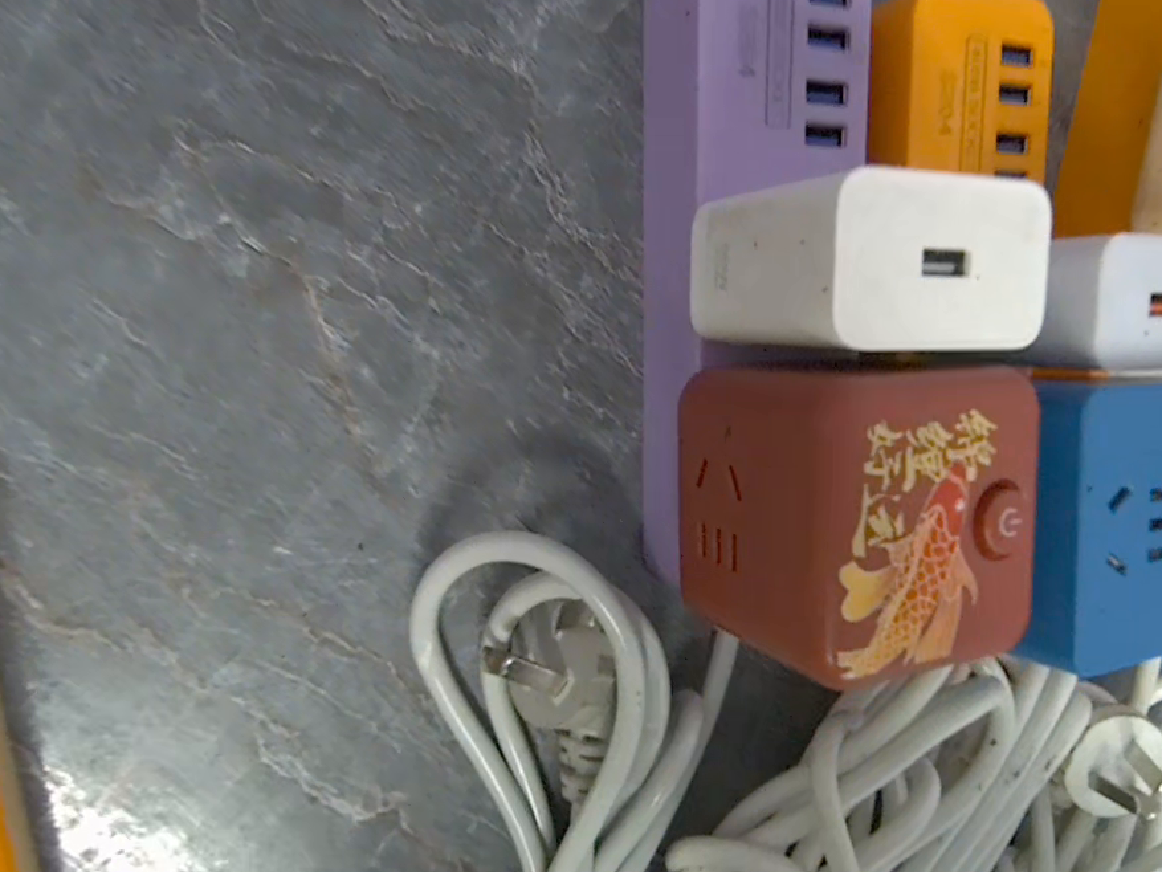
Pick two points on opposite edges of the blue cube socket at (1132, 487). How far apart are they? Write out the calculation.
Physical size ~ 5.9 cm
Opposite edges: (1125, 669), (1137, 384)
Size in pixels = sqrt((1137 - 1125)**2 + (669 - 384)**2) = 285 px
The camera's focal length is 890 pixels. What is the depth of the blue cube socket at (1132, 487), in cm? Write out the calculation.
Depth = focal length * physical size / size in pixels = 890 * 5.9 / 285 = 18.4 cm
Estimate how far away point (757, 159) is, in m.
0.218
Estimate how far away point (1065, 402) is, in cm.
18.4
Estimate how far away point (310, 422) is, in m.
0.215
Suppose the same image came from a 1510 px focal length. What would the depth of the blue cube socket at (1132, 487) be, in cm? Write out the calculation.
Depth = focal length * physical size / size in pixels = 1510 * 5.9 / 285 = 31.3 cm
